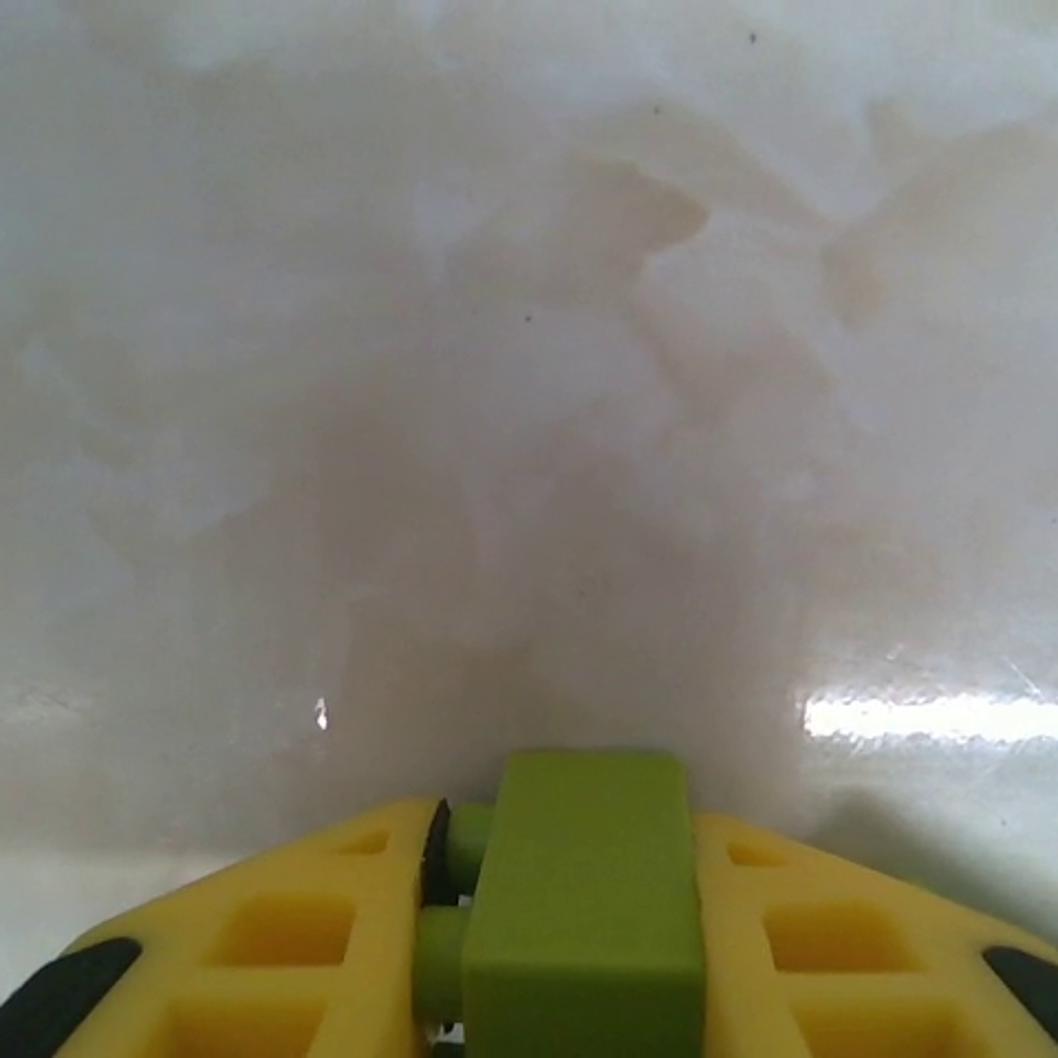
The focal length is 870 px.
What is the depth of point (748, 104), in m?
0.08
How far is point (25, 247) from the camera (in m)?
0.08
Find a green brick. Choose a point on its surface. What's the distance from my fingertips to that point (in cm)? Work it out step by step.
Where the fingertips would meet: pixel (561, 852), depth: about 9.4 cm
Green brick: pixel (580, 959), depth: about 6.7 cm
Forward = object depth - fingertip depth = 6.7 - 9.4 = -2.7 cm
Right of the fingertips: about 0.1 cm
Down from the fingertips: about -0.2 cm
Distance = sqrt(forward^2 + right^2 + down^2) = sqrt((-2.7)^2 + 0.1^2 + (-0.2)^2) = 2.7 cm
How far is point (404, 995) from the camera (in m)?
0.06
